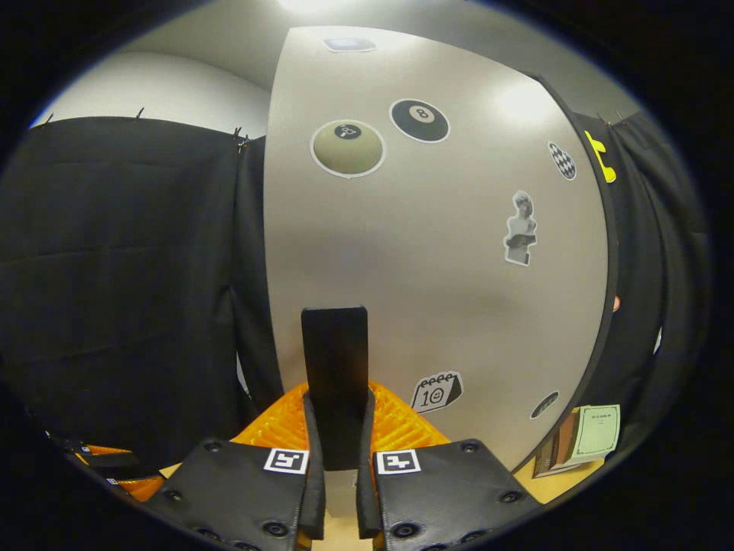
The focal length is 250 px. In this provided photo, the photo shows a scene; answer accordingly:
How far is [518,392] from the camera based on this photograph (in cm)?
15.0

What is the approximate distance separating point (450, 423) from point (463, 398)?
28 mm

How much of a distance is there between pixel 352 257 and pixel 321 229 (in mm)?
25

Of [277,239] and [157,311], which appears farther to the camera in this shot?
[157,311]

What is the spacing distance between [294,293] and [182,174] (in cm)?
101.7

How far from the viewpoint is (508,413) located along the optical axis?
152 millimetres

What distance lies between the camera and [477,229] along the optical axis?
0.140 metres

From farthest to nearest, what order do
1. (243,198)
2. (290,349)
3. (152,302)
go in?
1. (243,198)
2. (152,302)
3. (290,349)

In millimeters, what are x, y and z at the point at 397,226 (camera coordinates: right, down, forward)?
(18, -32, 138)

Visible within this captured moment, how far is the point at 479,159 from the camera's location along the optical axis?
13.5 centimetres

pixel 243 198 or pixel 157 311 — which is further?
pixel 243 198

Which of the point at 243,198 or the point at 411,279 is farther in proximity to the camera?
the point at 243,198

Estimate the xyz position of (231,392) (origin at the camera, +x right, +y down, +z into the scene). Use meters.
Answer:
(-0.480, 0.481, 0.690)

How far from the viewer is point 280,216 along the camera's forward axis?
132 millimetres

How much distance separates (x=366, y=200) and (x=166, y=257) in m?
0.794

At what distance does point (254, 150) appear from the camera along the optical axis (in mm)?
711

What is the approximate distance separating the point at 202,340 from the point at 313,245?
793 millimetres

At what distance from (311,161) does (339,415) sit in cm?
16.2

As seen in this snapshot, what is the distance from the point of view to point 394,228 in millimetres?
138

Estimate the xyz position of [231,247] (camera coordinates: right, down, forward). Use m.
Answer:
(-0.475, -0.115, 0.762)

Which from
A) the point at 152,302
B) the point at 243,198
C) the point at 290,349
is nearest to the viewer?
the point at 290,349

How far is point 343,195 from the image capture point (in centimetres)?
13.5

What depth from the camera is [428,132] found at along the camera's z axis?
134mm
